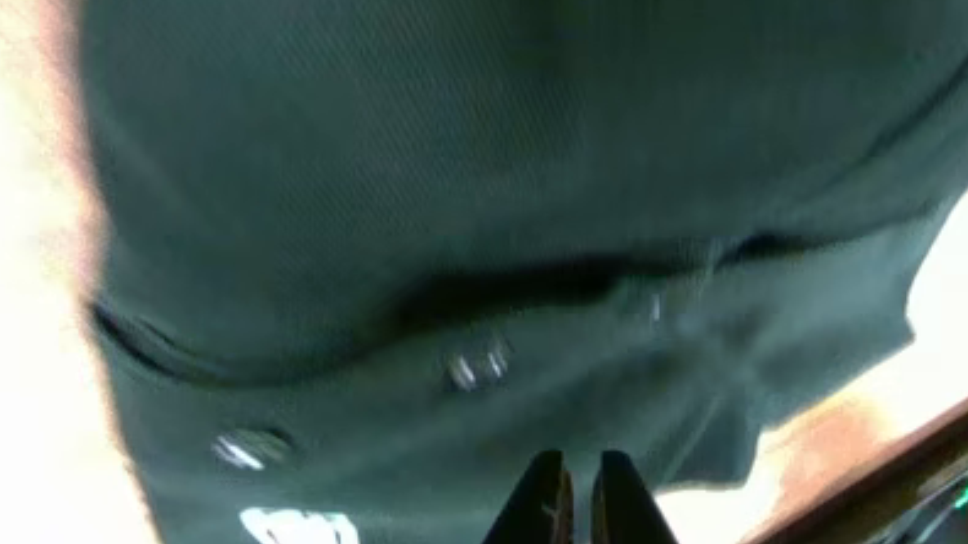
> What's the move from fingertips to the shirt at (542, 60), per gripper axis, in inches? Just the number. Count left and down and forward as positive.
0.2, -1.6, 1.8
